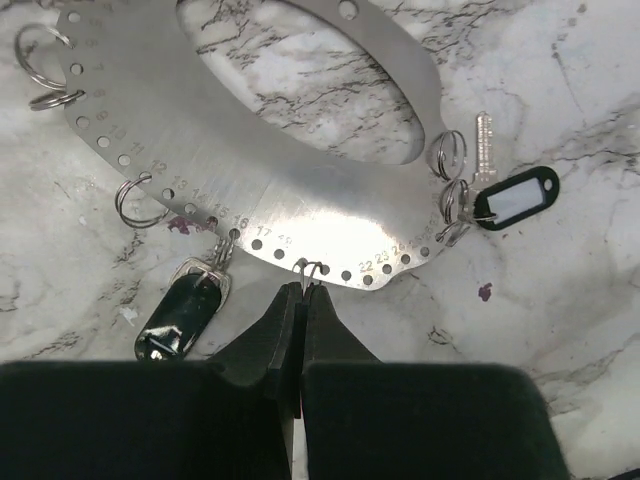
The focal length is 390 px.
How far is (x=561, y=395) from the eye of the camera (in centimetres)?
22.0

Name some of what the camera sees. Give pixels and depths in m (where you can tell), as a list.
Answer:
- tabletop [560, 331]: 0.213 m
- small split ring [311, 268]

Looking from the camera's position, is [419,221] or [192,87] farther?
[419,221]

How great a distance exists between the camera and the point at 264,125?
16.7 centimetres

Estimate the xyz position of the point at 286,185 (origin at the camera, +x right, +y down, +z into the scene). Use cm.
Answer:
(-1.6, -2.6, 17.0)

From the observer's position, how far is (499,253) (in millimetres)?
199

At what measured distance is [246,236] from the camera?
0.553 ft

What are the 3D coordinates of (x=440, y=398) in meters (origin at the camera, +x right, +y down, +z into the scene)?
(0.010, 0.013, 0.032)

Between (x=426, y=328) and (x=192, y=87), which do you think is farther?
(x=426, y=328)

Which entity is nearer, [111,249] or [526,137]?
[111,249]

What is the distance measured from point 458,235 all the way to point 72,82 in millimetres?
176

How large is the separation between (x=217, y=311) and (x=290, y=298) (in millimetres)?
64

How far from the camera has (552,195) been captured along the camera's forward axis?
195mm

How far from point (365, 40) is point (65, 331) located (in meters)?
0.181

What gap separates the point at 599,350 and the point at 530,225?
89 mm

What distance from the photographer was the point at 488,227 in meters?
0.193

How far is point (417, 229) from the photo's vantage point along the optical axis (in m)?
0.180

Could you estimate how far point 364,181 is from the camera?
0.175 m
